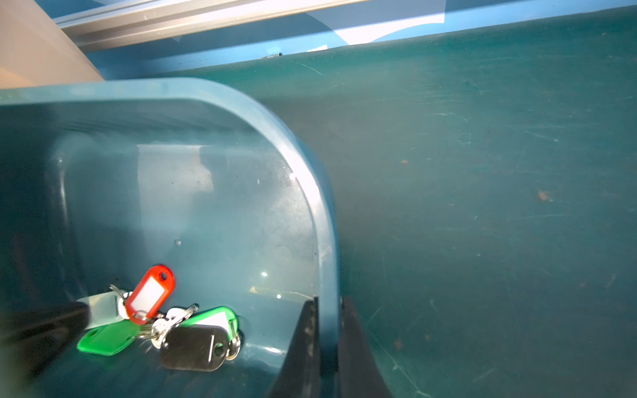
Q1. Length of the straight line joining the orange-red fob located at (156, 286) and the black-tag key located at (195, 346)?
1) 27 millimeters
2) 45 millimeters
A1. 2)

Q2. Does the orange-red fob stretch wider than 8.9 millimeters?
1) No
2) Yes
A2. 2)

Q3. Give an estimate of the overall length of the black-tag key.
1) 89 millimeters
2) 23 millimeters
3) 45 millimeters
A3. 3)

